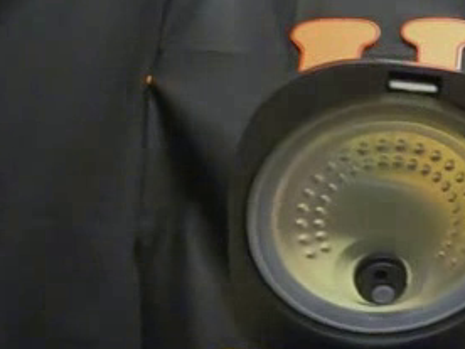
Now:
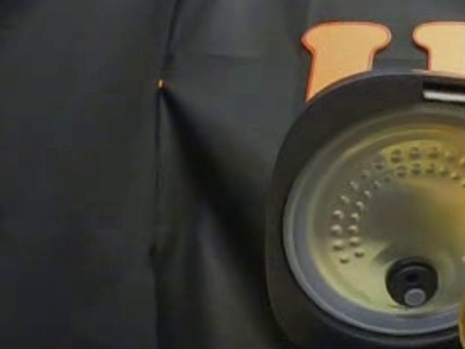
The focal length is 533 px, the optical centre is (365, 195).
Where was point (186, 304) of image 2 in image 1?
[171, 300]
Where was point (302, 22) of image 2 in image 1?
[291, 18]
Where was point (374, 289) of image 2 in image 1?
[342, 285]
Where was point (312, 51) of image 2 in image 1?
[300, 47]
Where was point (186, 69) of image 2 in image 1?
[174, 65]
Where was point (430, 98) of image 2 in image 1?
[396, 88]
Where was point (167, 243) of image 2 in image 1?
[153, 239]
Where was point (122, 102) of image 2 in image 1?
[110, 96]
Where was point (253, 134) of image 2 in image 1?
[239, 130]
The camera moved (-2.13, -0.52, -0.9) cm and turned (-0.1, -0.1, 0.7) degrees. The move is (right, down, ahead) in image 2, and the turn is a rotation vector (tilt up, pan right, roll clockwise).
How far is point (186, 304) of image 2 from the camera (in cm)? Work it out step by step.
In image 1: (171, 300)
Lens distortion: too large to triangulate
Estimated depth: about 87.4 cm
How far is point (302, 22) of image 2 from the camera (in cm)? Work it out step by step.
In image 1: (291, 18)
Lens distortion: too large to triangulate
Estimated depth: about 88.1 cm
